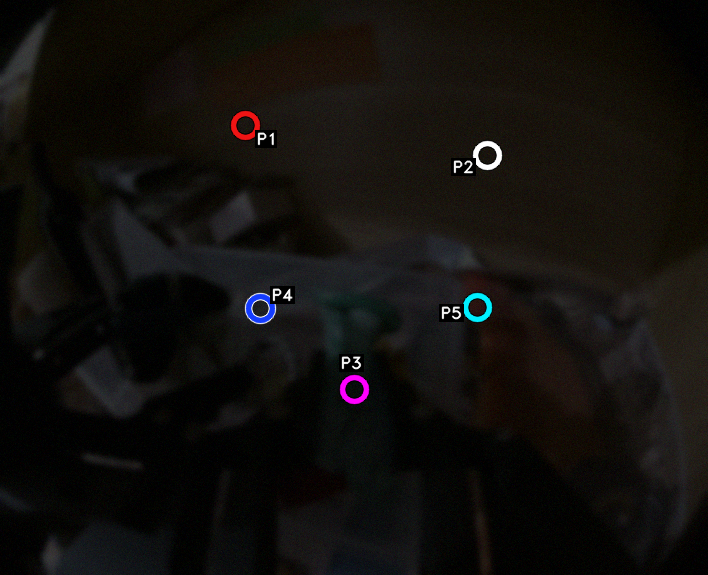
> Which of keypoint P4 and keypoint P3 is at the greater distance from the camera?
keypoint P4
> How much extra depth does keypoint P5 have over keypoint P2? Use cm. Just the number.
5.5
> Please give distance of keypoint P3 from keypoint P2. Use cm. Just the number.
21.7
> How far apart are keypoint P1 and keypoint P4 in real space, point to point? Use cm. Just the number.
21.5
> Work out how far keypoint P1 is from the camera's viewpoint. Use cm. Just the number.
26.2
